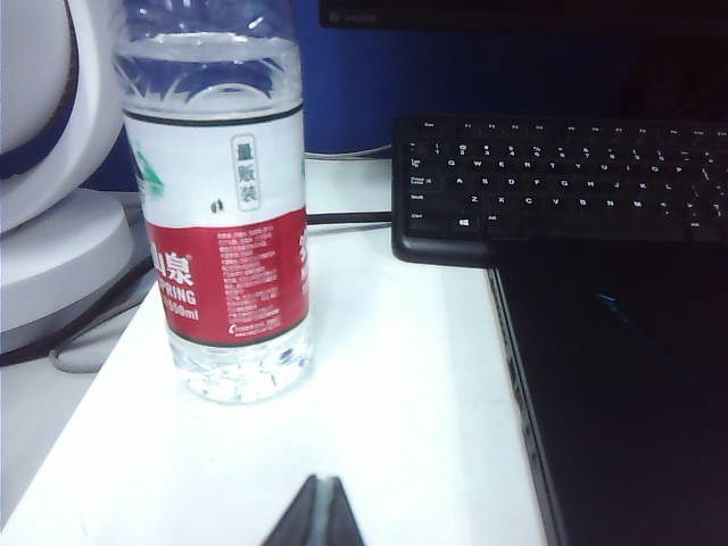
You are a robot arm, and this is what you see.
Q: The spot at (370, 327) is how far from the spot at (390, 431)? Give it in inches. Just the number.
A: 2.9
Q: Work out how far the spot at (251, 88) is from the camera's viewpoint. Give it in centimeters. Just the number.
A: 16.8
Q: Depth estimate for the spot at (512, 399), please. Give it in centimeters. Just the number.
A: 23.8
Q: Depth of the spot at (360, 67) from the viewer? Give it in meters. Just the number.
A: 0.491
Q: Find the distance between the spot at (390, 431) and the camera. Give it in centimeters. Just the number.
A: 22.1
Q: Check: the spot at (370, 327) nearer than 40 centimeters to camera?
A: yes
